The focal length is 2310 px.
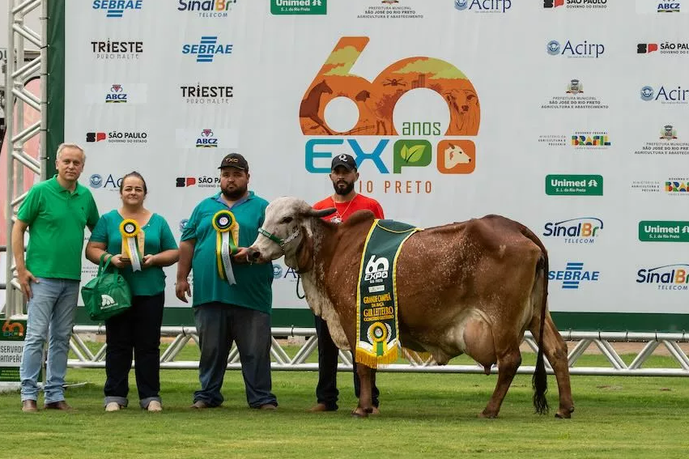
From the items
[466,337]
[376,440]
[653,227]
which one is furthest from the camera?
[653,227]

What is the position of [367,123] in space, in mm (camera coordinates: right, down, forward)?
(201, -909, 19832)

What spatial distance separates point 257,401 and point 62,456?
534 centimetres

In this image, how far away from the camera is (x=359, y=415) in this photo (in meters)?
16.2

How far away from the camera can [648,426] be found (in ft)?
50.7

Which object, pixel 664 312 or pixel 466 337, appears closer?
pixel 466 337

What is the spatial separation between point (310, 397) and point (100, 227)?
3717 millimetres

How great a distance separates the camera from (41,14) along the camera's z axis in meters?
20.6

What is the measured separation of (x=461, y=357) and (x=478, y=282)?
1300 cm

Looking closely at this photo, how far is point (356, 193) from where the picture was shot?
17.8m

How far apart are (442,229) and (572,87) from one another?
3768 mm

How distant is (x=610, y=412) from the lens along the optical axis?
17.6 meters

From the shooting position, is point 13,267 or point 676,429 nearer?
point 676,429

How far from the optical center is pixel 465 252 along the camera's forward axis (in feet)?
52.7

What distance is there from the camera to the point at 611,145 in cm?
1956

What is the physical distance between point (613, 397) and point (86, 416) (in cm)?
634

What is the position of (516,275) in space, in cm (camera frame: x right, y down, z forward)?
(118, 32, 1587)

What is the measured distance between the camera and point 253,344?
1725cm

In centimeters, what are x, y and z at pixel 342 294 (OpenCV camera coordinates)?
(-2, 46, 1660)

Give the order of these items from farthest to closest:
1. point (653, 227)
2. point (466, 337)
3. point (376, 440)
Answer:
point (653, 227) > point (466, 337) > point (376, 440)

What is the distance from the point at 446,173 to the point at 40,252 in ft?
14.7

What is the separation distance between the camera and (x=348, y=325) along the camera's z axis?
16556 millimetres

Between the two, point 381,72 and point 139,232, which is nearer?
point 139,232
